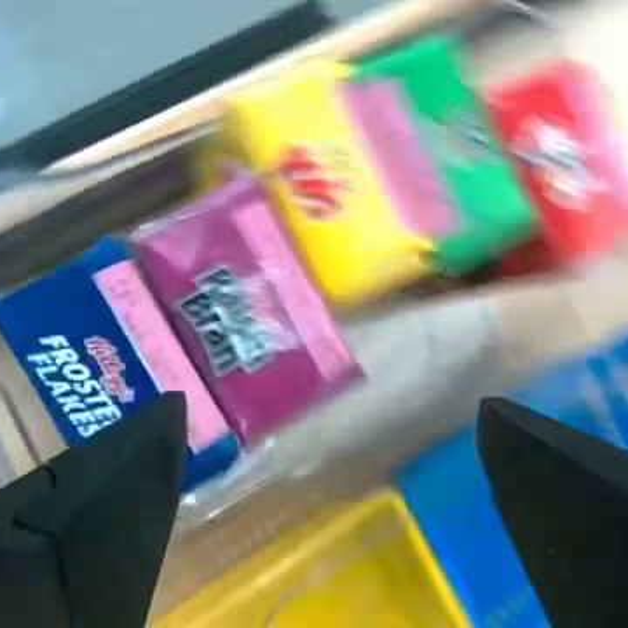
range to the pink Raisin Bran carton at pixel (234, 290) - 0.155 m.
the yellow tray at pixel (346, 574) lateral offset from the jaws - Right 0.021 m.
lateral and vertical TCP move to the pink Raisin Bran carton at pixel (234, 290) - Left 0.024 m; up 0.010 m.
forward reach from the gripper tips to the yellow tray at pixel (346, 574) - 0.124 m.
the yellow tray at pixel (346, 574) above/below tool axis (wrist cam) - Down 0.160 m.
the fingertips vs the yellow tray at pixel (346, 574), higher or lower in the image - Higher.
